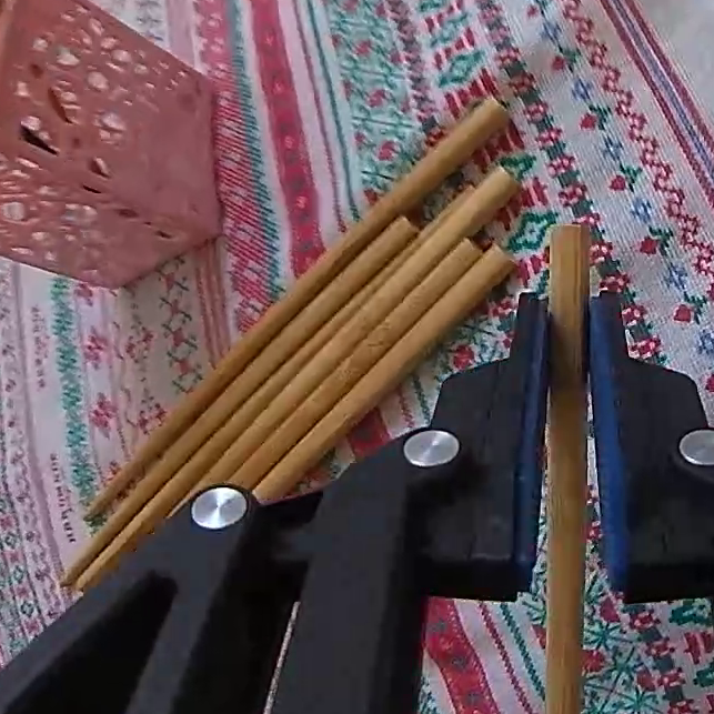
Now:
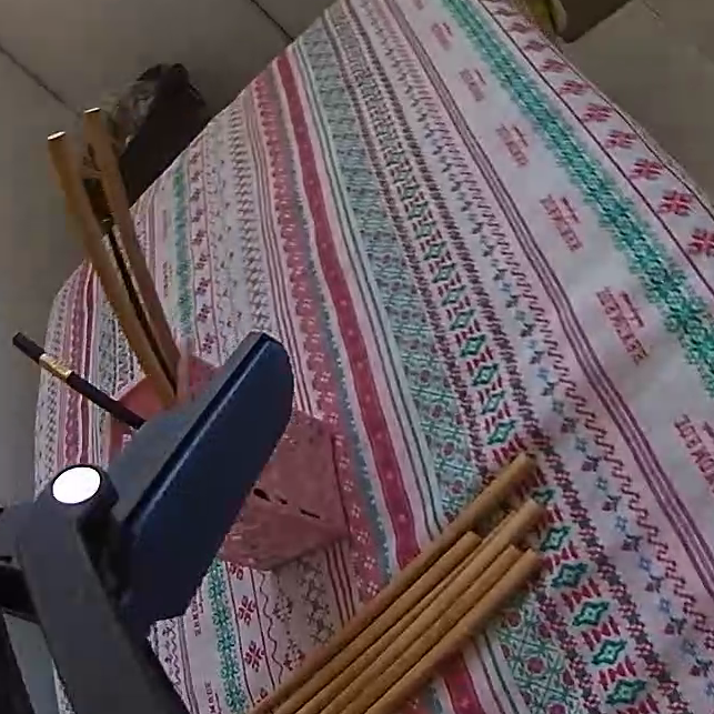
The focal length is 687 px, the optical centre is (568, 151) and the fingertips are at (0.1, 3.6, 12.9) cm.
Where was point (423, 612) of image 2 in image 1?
[328, 343]
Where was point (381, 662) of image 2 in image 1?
[268, 418]
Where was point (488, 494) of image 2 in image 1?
[432, 161]
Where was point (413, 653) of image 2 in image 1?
[314, 406]
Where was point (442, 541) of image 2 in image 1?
[359, 233]
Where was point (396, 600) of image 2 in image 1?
[290, 325]
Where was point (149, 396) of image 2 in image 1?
out of view
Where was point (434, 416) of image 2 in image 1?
[359, 55]
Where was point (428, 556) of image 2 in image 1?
[336, 257]
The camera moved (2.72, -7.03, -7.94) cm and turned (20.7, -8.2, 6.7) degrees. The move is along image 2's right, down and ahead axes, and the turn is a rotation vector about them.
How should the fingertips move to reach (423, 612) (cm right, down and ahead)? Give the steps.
Match in image 1: (328, 343)
Lens distortion: too large to triangulate
Estimated depth ≈ 23.4 cm
Right of the camera ≈ -6.0 cm
Down from the camera ≈ 19.2 cm
Offset = (right, down, depth) − fingertips = (-6.0, 19.2, 23.4) − (0.1, 3.6, 12.9) = (-6.1, 15.6, 10.5) cm
Between the fingers? no
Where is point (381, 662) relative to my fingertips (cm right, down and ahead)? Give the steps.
Match in image 1: (268, 418)
Lens distortion: too large to triangulate
Estimated depth ≈ 22.6 cm
Right of the camera ≈ -8.0 cm
Down from the camera ≈ 22.0 cm
Offset = (right, down, depth) − fingertips = (-8.0, 22.0, 22.6) − (0.1, 3.6, 12.9) = (-8.1, 18.4, 9.7) cm
Between the fingers? no
